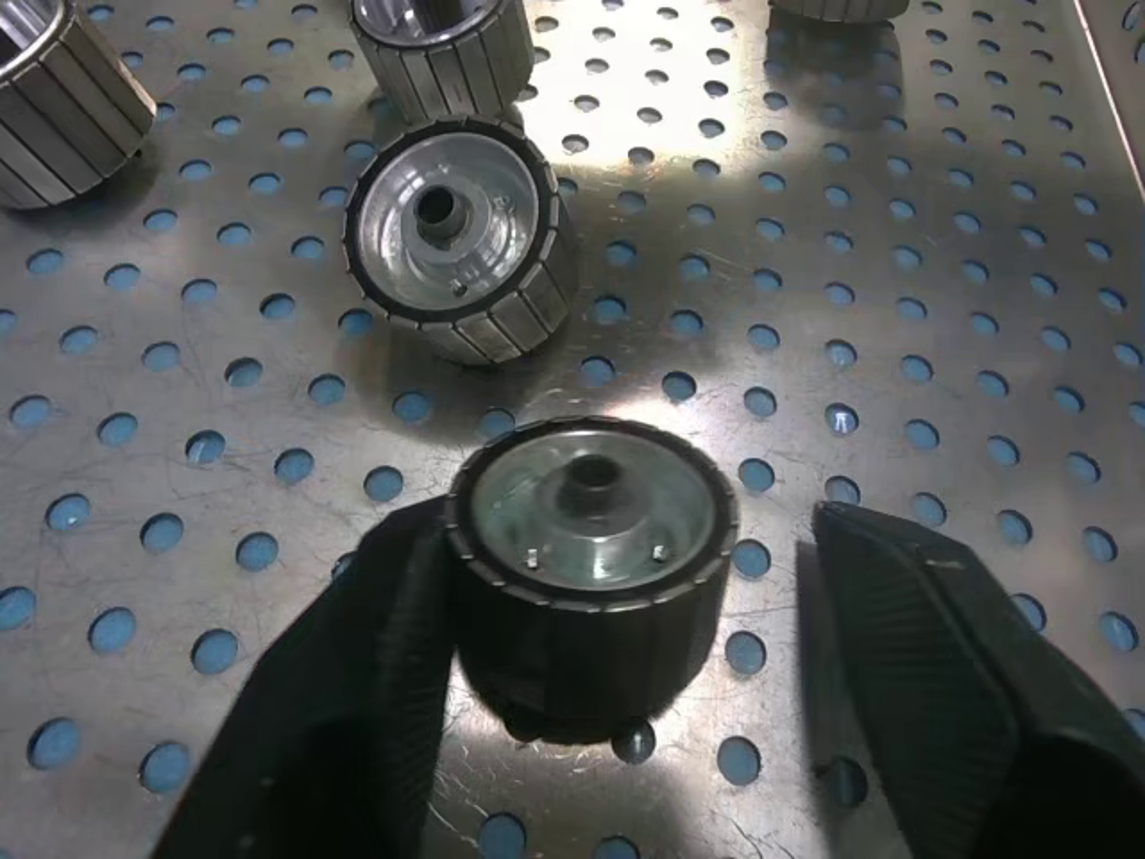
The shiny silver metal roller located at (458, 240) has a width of 0.04 m.
